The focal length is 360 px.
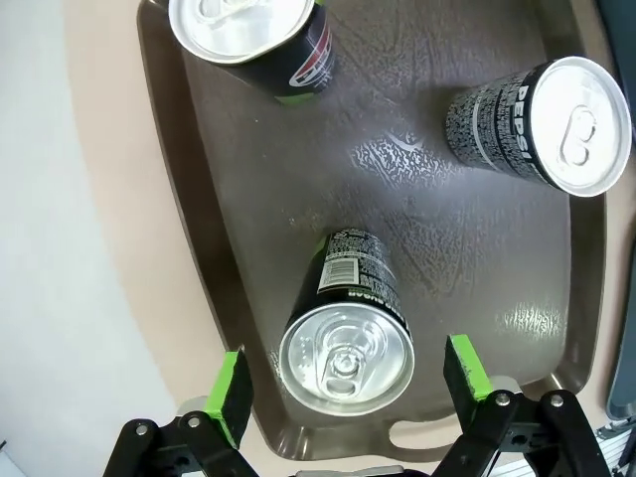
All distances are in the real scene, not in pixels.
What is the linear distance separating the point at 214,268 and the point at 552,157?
205mm

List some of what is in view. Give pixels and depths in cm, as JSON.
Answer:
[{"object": "brown tray", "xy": [190, 200], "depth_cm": 21.8}]

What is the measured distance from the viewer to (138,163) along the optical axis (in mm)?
229

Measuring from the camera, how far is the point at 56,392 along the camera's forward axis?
318 millimetres

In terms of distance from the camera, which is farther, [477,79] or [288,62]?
[477,79]

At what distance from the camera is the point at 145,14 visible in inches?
6.87

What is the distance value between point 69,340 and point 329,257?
0.956 ft

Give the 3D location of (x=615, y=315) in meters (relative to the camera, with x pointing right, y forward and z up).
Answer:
(0.269, 0.251, -0.055)

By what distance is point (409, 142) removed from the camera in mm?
216

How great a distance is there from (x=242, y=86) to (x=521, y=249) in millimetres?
223

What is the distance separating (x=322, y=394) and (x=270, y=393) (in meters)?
0.157

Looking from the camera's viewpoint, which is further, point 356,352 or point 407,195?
point 407,195

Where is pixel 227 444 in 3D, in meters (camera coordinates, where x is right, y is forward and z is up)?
(-0.026, 0.085, -0.051)

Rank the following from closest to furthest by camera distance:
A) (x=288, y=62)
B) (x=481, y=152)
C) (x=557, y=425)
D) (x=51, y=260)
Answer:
(x=557, y=425) → (x=288, y=62) → (x=481, y=152) → (x=51, y=260)

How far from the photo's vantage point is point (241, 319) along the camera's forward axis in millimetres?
254

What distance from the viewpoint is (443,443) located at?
0.277m

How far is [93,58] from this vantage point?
203 millimetres

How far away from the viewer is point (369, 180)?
8.87 inches
